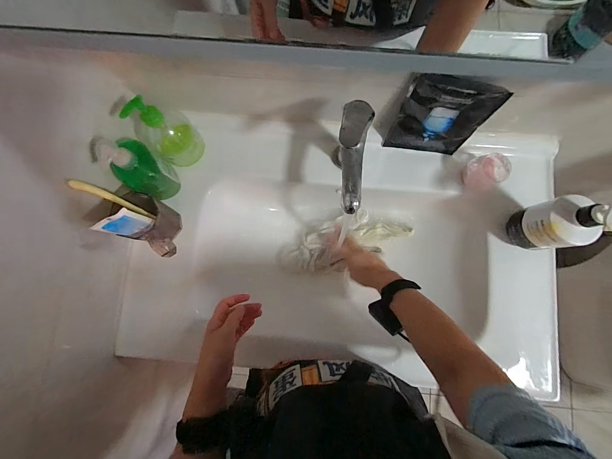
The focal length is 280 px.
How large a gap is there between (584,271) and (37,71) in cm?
161.7

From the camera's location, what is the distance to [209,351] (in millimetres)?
400

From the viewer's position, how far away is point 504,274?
575 mm

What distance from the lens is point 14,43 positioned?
1.036 feet

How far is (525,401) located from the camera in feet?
0.886

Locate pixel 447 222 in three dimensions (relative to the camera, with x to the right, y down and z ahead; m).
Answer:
(0.288, -0.013, 0.567)

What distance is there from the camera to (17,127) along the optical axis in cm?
32.3

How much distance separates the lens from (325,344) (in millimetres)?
626

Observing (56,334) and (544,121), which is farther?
(544,121)

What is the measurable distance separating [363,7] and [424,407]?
728 mm

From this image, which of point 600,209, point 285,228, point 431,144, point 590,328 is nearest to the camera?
point 600,209

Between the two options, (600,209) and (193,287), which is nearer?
(600,209)

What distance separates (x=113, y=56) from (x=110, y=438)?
0.639 meters

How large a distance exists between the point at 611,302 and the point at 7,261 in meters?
1.538

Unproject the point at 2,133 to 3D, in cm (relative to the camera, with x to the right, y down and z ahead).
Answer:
(-33.4, -10.5, 30.8)

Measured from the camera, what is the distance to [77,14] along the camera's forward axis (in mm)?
382

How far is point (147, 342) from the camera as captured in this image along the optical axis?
1.641 feet

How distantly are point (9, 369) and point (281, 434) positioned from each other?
13.38 inches

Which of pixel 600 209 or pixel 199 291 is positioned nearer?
pixel 600 209

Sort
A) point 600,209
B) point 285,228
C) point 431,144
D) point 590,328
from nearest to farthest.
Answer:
point 600,209 < point 431,144 < point 285,228 < point 590,328

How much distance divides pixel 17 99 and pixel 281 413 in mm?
509

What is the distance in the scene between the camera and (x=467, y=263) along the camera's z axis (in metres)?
0.535

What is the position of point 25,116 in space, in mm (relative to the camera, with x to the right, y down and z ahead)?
(-331, -134, 331)
